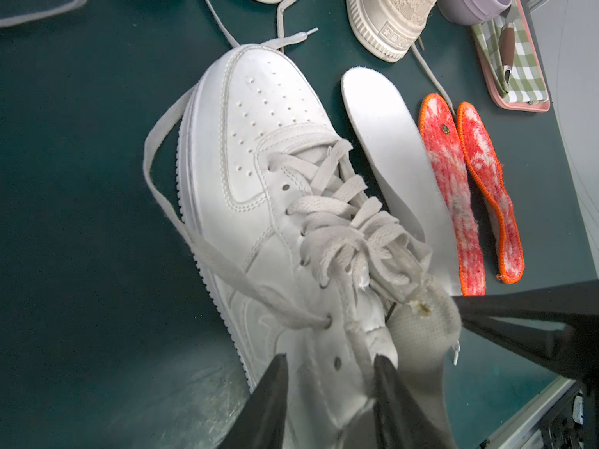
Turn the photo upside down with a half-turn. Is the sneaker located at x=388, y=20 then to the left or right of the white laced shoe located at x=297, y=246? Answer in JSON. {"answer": "left"}
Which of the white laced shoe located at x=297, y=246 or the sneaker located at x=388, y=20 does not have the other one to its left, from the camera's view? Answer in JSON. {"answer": "the white laced shoe"}
